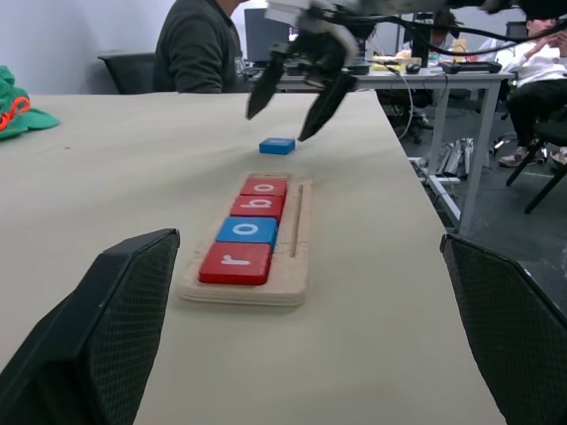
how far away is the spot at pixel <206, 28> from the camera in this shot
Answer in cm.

Its depth is about 92.7 centimetres.

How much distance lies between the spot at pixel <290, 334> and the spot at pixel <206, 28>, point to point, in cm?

The distance is about 93.1 centimetres.

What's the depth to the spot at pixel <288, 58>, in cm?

The camera is 37.4 centimetres from the spot at pixel <288, 58>.

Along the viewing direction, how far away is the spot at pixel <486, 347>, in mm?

I'd estimate 80 millimetres.

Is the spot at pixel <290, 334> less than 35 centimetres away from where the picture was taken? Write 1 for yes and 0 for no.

1

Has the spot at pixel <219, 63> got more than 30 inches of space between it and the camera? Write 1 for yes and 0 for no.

1

